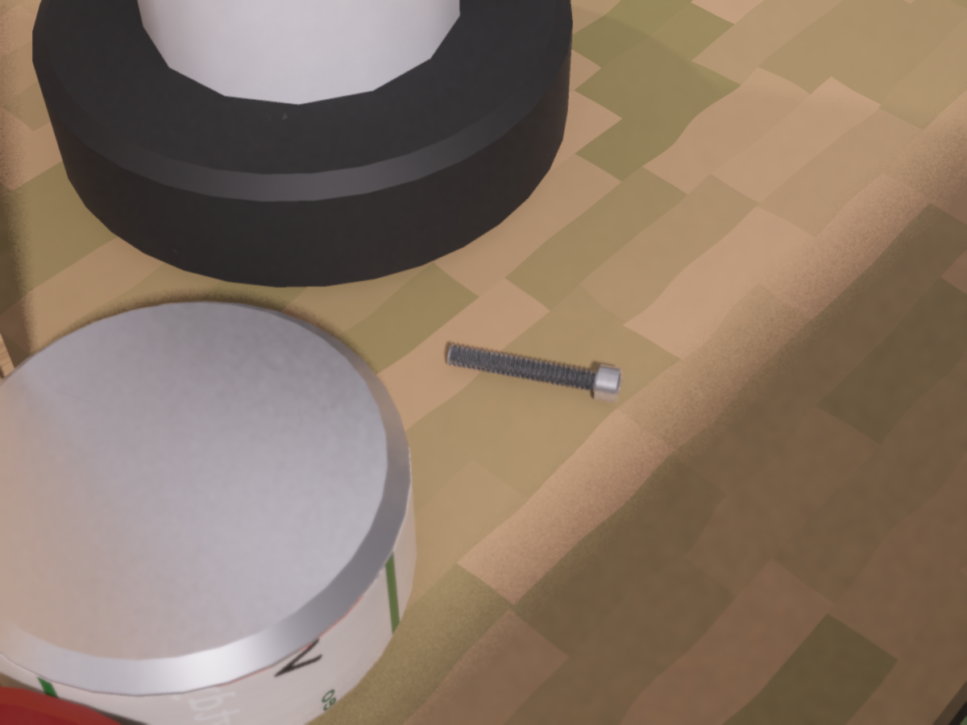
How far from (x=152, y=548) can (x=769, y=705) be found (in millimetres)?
115

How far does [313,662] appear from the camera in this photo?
0.807ft

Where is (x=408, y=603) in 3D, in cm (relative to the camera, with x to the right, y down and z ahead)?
(-1.5, 4.7, 28.0)

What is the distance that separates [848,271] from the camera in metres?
0.335

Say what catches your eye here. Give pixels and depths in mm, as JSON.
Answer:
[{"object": "can", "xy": [201, 518], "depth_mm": 251}]

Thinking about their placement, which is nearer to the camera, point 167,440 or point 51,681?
point 51,681

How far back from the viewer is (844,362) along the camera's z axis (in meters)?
0.318

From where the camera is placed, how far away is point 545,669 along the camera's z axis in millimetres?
272

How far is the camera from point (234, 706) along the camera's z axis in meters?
0.243

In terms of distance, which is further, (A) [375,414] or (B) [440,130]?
(B) [440,130]

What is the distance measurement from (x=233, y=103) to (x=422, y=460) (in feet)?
0.295

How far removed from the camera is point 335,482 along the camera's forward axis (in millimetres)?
256

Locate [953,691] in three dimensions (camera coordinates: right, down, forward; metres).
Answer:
(0.087, 0.061, 0.269)

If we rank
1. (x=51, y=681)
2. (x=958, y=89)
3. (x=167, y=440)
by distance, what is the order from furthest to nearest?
(x=958, y=89), (x=167, y=440), (x=51, y=681)

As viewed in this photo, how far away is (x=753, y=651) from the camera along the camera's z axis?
27.4 cm

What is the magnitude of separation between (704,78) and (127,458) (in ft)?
0.633

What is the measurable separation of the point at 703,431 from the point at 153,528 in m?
0.119

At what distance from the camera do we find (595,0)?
0.400 m
